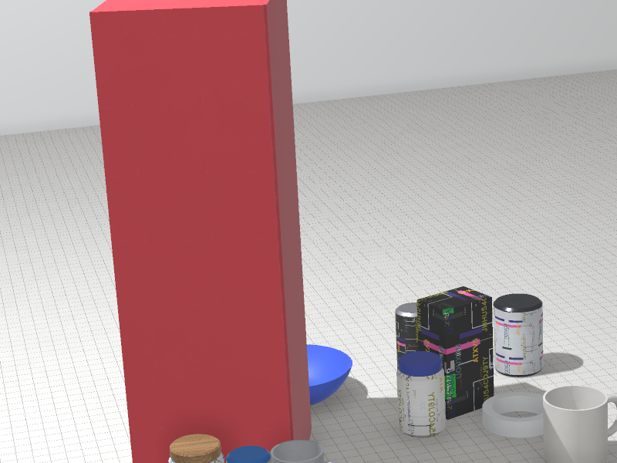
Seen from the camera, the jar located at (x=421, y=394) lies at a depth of 6.9 feet.
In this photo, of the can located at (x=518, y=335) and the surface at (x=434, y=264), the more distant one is the surface at (x=434, y=264).
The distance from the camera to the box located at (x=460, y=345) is 7.1 feet.
